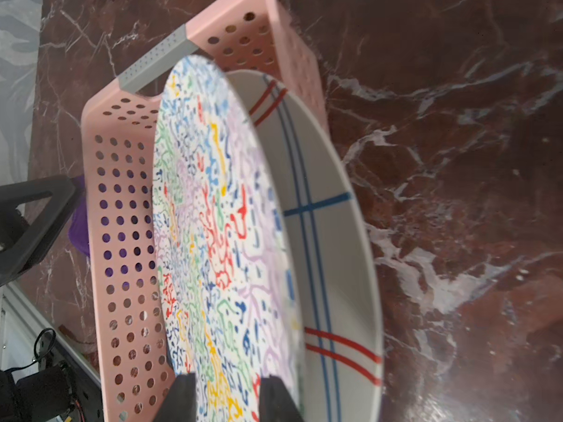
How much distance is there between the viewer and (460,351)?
20.5cm

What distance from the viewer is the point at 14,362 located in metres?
0.53

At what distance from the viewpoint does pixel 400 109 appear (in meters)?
0.22

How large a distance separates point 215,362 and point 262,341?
0.08 m

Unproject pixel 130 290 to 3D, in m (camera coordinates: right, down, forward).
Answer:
(-0.149, 0.073, 0.286)

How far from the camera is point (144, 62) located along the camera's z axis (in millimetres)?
223

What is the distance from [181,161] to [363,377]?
171 mm

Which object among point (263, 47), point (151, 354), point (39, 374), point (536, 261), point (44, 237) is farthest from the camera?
point (39, 374)

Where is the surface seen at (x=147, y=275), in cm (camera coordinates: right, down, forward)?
(-13.9, 6.2, 30.1)

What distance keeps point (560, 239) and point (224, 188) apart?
17.1 cm

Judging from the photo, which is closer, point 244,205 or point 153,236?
point 244,205

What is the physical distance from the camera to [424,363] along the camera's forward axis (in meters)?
0.21

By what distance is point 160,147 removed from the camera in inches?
10.20

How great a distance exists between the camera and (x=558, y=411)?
186 mm

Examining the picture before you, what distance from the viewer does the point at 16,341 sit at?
1.729ft

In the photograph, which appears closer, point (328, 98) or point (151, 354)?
point (328, 98)

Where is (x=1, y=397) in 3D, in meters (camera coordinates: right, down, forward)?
(-0.337, 0.211, 0.323)

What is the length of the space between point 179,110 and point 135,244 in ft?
0.49

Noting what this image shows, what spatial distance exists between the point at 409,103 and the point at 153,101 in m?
0.20

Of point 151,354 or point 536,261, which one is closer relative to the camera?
point 536,261

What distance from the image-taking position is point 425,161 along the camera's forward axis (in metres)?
0.21

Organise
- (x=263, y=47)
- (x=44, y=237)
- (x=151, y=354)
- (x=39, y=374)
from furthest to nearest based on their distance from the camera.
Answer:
(x=39, y=374)
(x=151, y=354)
(x=44, y=237)
(x=263, y=47)

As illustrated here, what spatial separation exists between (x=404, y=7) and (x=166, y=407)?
0.24 metres
